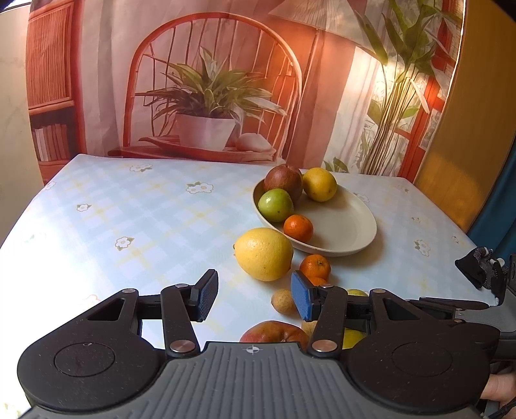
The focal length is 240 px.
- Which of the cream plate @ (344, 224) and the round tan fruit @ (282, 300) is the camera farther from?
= cream plate
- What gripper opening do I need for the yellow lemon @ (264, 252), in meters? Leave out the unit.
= 0.054
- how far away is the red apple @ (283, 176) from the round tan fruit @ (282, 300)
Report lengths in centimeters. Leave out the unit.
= 18.8
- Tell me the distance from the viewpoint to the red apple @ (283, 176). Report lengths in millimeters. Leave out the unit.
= 345
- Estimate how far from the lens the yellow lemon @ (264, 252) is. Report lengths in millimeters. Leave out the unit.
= 230
